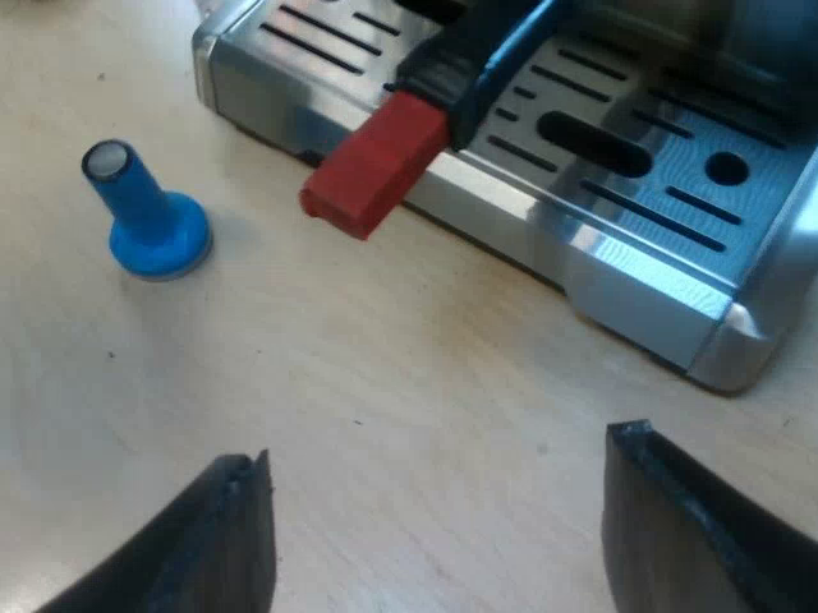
How far from the camera would you say the blue tamper is? Give it in centimetres. Reply in plain English.
It's roughly 37.5 centimetres from the lens.
Check the length of the blue tamper. Give it in centimetres. Reply in plain English.
Around 7.3 centimetres, longest side.
